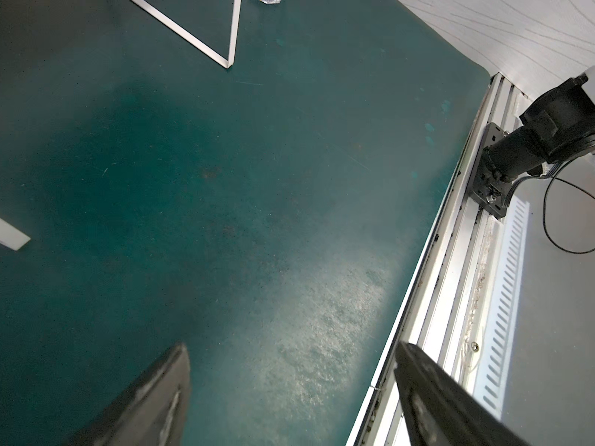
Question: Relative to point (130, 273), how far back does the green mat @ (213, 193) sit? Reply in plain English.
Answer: Depth-wise, the green mat @ (213, 193) exceeds point (130, 273) by 4.8 cm.

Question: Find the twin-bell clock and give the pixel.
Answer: I can't find the twin-bell clock in this picture.

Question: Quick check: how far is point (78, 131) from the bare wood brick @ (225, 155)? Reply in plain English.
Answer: I can't spot any bare wood brick.

